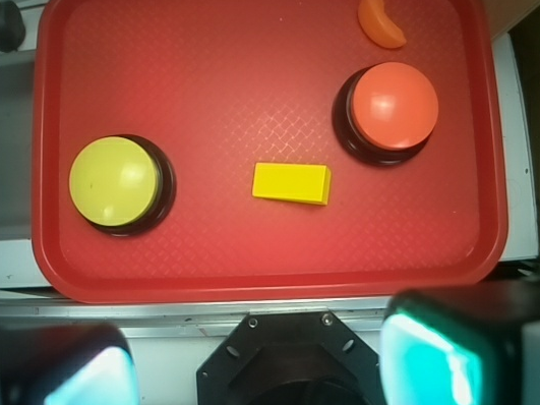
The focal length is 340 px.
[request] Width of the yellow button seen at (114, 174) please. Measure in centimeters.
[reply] about 7.0 cm
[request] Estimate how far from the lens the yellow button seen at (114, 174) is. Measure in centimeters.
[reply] about 25.5 cm
